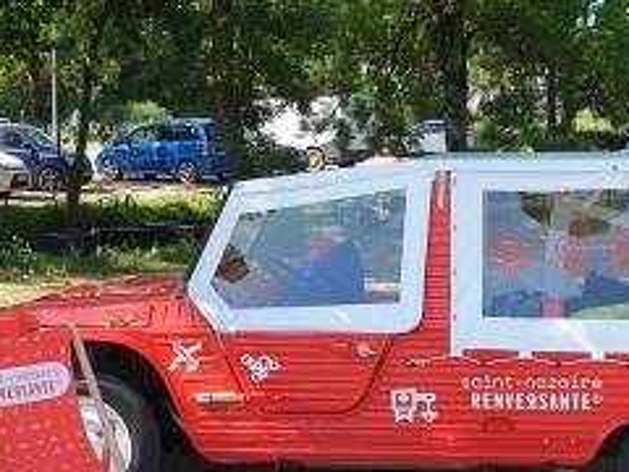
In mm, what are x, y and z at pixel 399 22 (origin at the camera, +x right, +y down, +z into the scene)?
(1316, -3309, 22585)

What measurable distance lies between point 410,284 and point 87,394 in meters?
1.53

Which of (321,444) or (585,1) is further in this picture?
(585,1)

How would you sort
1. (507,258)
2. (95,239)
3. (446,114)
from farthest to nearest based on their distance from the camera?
(446,114), (95,239), (507,258)

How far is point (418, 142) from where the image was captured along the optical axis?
23178mm

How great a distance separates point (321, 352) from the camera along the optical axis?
6.13m

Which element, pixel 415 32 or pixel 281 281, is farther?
pixel 415 32

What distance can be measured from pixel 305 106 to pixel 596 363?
15.1 meters

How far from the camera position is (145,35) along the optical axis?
2018 cm

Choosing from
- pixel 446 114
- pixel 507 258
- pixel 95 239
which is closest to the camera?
pixel 507 258

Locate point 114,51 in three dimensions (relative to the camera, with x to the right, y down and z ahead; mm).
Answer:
(-2881, -2645, 20685)

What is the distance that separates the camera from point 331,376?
241 inches

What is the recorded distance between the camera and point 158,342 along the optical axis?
20.5 feet

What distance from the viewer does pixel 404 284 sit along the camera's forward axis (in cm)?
610

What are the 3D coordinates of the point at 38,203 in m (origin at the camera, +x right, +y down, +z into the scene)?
(-4.92, -0.58, 25.43)

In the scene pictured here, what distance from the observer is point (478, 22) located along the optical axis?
22403 mm

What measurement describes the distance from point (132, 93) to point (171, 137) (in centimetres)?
1035

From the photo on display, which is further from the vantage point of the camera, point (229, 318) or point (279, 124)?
point (279, 124)

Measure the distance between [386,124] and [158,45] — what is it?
12.8 ft

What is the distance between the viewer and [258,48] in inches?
761

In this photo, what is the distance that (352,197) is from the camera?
624 centimetres

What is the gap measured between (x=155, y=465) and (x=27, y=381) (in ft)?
3.48

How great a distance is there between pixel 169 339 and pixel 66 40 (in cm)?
1507
